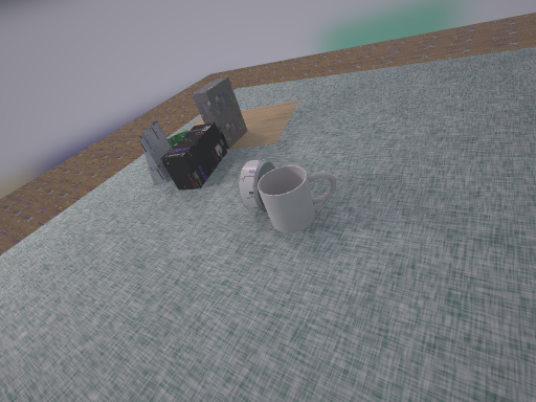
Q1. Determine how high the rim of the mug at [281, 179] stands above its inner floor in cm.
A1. 7 centimetres

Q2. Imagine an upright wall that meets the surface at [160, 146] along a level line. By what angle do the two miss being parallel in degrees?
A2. 0 deg

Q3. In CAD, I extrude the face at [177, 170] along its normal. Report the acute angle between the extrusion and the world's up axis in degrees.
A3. 90 deg

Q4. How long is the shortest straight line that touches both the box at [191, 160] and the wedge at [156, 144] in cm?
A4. 6 centimetres

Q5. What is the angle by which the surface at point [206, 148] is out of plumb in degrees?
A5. 0 deg

